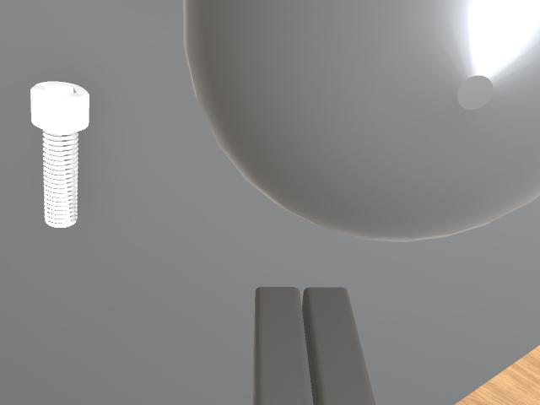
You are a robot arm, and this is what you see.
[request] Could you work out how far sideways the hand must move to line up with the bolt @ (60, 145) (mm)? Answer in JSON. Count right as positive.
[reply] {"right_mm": -54}
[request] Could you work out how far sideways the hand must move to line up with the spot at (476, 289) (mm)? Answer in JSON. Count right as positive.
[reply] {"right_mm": 59}
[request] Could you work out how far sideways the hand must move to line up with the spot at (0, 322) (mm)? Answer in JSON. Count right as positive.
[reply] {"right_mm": -91}
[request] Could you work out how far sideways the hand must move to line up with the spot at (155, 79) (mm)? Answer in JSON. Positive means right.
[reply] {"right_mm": -32}
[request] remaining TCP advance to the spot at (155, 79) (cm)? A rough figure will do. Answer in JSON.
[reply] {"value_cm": 4}
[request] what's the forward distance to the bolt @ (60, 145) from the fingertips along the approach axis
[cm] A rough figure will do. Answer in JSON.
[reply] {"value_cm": 3}
